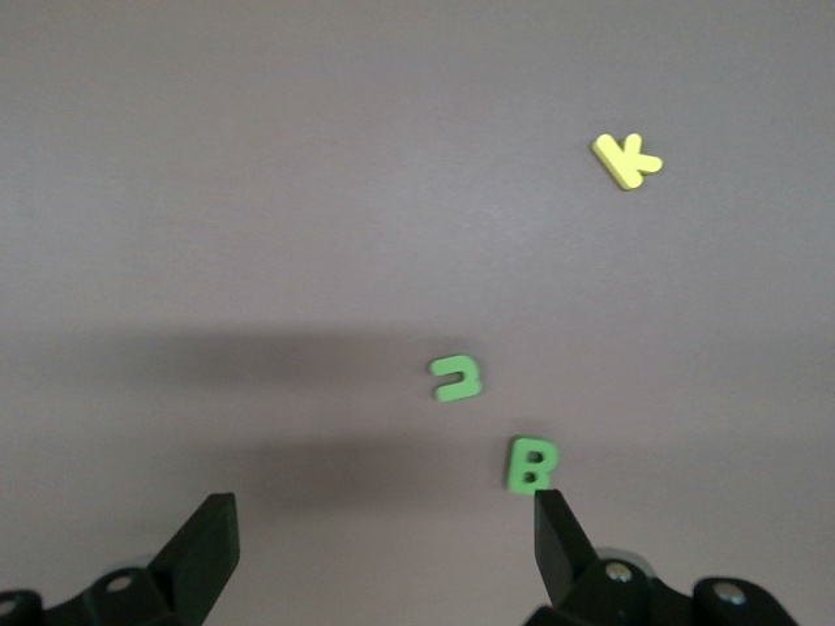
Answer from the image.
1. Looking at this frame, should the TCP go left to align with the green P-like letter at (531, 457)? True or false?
False.
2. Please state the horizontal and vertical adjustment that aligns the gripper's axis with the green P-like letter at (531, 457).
Right 7.4 centimetres; down 3.3 centimetres.
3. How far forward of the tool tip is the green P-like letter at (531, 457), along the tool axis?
About 11.3 centimetres.
